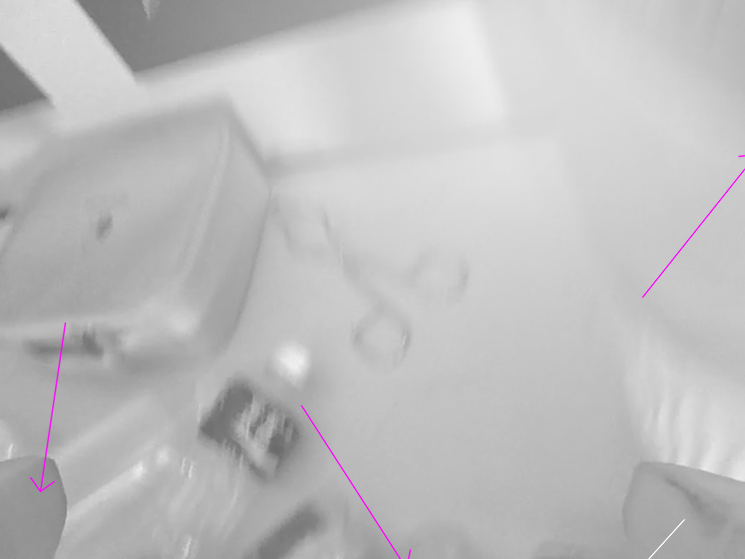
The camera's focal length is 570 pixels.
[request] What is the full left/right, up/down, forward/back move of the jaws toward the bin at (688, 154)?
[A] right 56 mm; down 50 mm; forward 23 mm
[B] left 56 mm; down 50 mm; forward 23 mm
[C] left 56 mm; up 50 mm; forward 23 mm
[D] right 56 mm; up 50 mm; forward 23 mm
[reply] [D]
